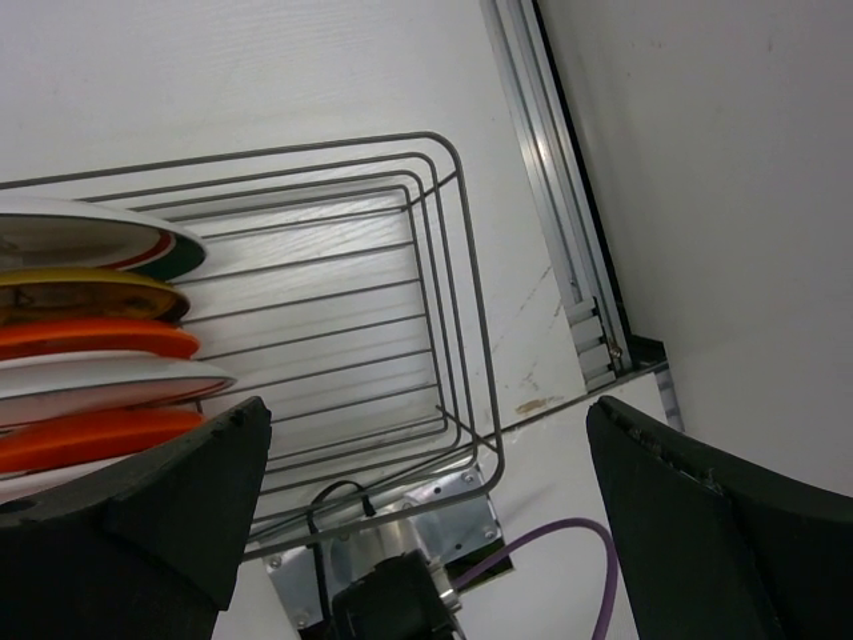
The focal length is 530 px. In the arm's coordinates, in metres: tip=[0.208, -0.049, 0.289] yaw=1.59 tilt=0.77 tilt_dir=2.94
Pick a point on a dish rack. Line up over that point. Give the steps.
Dish rack: pixel (336, 294)
Spot straight below the gripper: (353, 319)
Gap right in the picture ≈ -0.014 m
Gap up in the picture ≈ 0.021 m
Picture right, in the arm's axes = (cos(yaw), sin(yaw)) = (cos(1.59), sin(1.59)) = (-0.019, 1.000)
Picture up, in the arm's axes = (-sin(yaw), cos(yaw)) = (-1.000, -0.019)
Move = gap right × picture right + gap up × picture up = -0.014 × (-0.019, 1.000) + 0.021 × (-1.000, -0.019) = (-0.021, -0.014) m
New position = tip + move = (0.208, -0.049) + (-0.021, -0.014) = (0.187, -0.063) m
Length of the move = √((-0.021)² + (-0.014)²) = 0.025 m
Already lined up (within 0.02 m)? 0.025 ≥ 0.02, so no
